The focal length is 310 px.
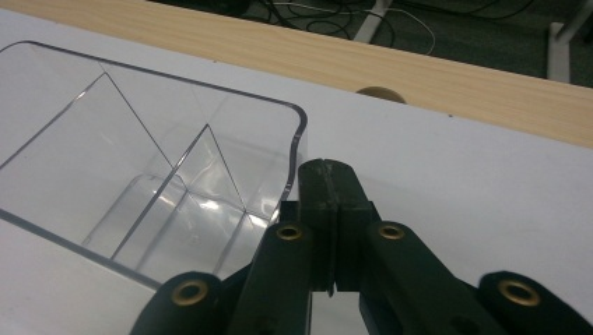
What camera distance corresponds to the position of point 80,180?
208 millimetres

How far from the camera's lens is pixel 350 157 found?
0.681 feet

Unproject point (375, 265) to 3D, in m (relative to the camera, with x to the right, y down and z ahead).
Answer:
(0.018, 0.022, 0.067)

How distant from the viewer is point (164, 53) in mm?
287

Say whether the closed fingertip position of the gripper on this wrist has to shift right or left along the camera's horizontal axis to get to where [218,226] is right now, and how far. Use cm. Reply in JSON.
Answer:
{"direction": "left", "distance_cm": 5.5}

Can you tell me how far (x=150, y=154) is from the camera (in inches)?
8.49

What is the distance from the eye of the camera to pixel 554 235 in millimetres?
170

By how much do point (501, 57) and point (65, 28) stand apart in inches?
56.39

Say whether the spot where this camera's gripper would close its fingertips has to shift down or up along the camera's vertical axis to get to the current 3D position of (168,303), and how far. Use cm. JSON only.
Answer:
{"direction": "down", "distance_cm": 1.8}

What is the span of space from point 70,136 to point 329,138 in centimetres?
19.8

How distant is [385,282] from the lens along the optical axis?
0.06 m

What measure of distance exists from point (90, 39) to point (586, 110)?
0.46 metres

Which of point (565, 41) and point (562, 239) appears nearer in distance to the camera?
point (562, 239)

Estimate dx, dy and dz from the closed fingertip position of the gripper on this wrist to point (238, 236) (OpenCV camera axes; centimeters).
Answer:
(-4.3, 3.5, 6.7)

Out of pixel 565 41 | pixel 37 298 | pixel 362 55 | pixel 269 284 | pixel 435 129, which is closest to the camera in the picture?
pixel 269 284

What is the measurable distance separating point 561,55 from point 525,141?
1360 millimetres

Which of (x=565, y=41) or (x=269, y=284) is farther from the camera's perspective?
(x=565, y=41)

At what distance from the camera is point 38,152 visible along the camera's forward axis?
225mm

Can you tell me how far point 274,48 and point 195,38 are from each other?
0.09 m

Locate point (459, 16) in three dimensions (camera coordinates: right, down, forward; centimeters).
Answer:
(75.6, -69.9, 139.4)

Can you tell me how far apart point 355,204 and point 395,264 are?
2.1cm

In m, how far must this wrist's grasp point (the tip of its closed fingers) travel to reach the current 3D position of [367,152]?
0.11

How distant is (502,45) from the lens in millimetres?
1262

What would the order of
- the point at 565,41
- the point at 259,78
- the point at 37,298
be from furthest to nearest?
the point at 565,41 → the point at 259,78 → the point at 37,298

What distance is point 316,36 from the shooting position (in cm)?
32.7

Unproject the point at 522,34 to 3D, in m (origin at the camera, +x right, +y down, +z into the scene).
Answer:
(0.975, -0.573, 1.298)

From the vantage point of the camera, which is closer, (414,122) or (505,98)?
(414,122)
